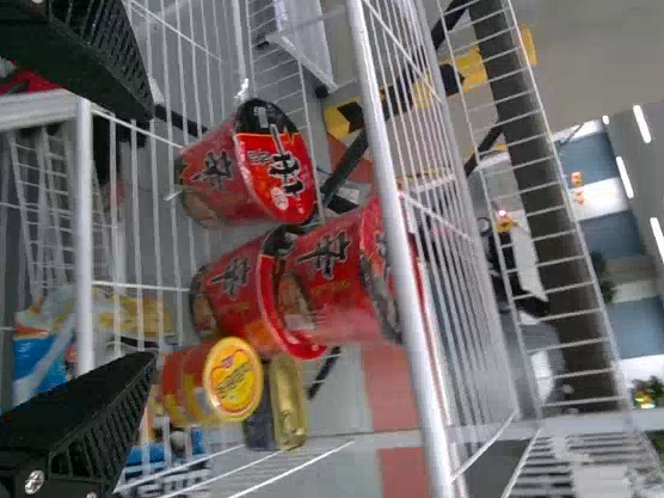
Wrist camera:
Along the camera's viewing axis, the spot at (x=554, y=80) is 5.5 ft out.
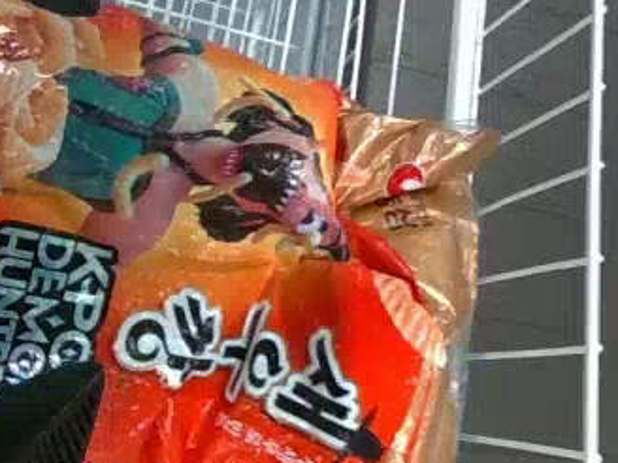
Along the camera's viewing axis, the spot at (x=257, y=360) is 0.8 ft out.
